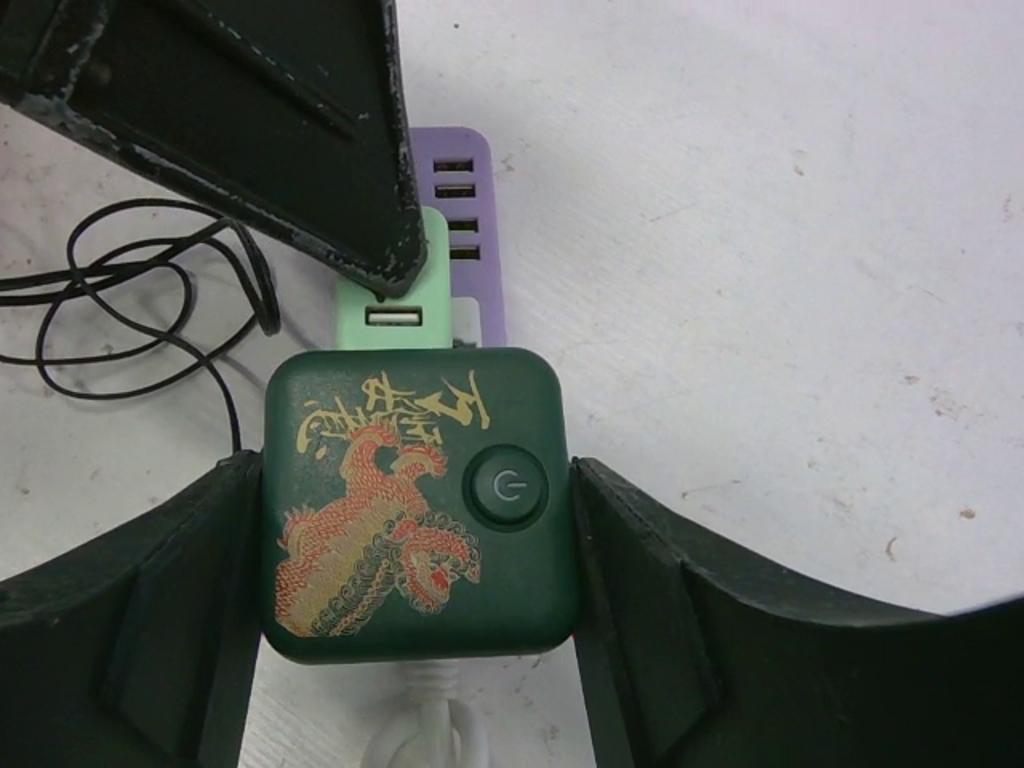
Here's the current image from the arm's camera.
Question: If you cropped rows off the top of the photo one at a time, which of the dark green cube adapter or the purple socket strip would disappear first?
a: the dark green cube adapter
b: the purple socket strip
Answer: b

Question: In a depth image where larger numbers mean farther from the camera, which would have the larger value, the dark green cube adapter or the purple socket strip?
a: the purple socket strip
b: the dark green cube adapter
Answer: a

Question: Which of the dark green cube adapter or the purple socket strip has the larger y coordinate if y increases downward in the image?
a: the dark green cube adapter
b: the purple socket strip
Answer: a

